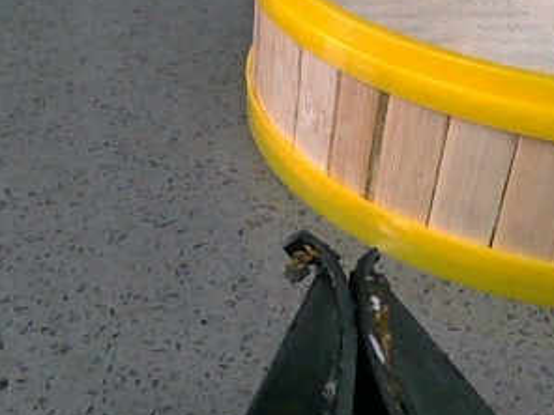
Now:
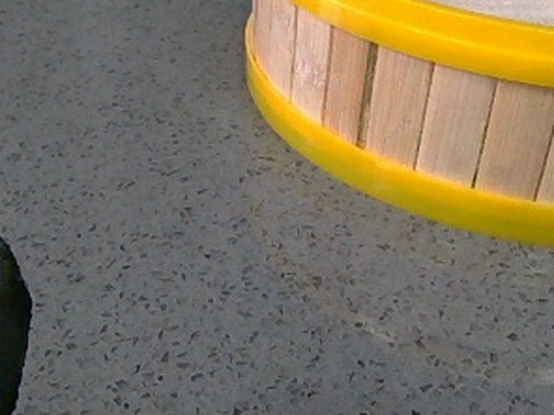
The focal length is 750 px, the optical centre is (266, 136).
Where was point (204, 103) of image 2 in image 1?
[202, 143]
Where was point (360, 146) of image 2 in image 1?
[368, 199]
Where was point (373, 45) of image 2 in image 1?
[383, 94]
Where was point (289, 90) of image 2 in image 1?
[292, 135]
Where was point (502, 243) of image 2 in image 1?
[521, 307]
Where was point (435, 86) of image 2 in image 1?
[450, 141]
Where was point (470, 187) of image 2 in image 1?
[488, 247]
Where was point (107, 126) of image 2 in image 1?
[98, 169]
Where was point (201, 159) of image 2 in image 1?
[198, 208]
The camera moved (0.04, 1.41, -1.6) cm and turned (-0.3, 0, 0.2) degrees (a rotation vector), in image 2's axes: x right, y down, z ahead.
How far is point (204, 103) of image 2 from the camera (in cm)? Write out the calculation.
In image 1: (202, 143)
Lens distortion: small
With the camera's turn undone = (202, 143) rotated by (0.3, 0, -0.2) degrees = (202, 139)
Parallax in y = 139 - 103 = 36 px
Pixels from centre = 139 - 136 = 3 px
Depth = (focal length * move down - pixels from centre * move ahead) / parallax = (750 * 1.41 - 3 * (-1.6)) / 36 = (1057.5 - (-4.8)) / 36 = 1062.3 / 36 = 29.5 cm
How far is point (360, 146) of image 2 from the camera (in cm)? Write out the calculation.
In image 1: (368, 199)
Lens distortion: small
With the camera's turn undone = (368, 199) rotated by (0.3, 0, -0.2) degrees = (368, 195)
Parallax in y = 195 - 146 = 49 px
Pixels from centre = 195 - 136 = 59 px
Depth = (focal length * move down - pixels from centre * move ahead) / parallax = (750 * 1.41 - 59 * (-1.6)) / 49 = (1057.5 - (-94.4)) / 49 = 1151.9 / 49 = 23.5 cm
